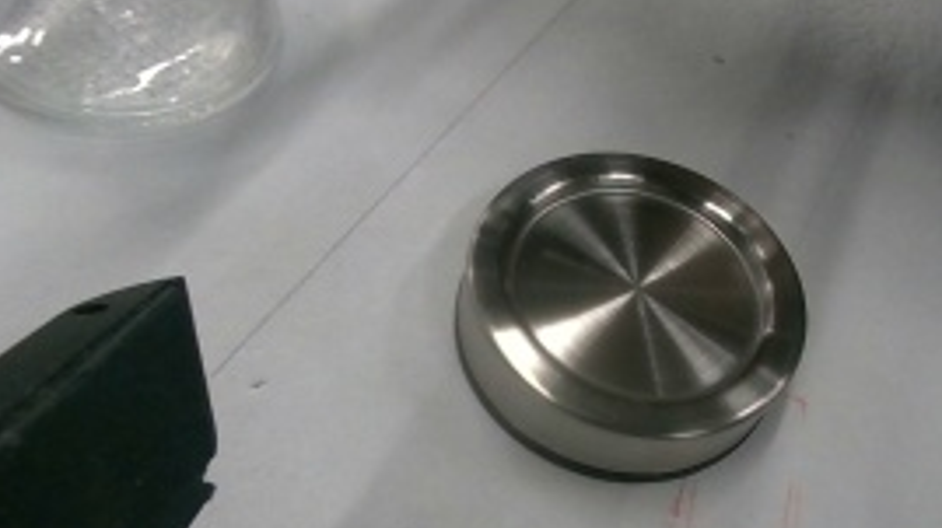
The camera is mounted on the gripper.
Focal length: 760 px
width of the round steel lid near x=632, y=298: 67 mm
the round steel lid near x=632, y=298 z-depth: 155 mm
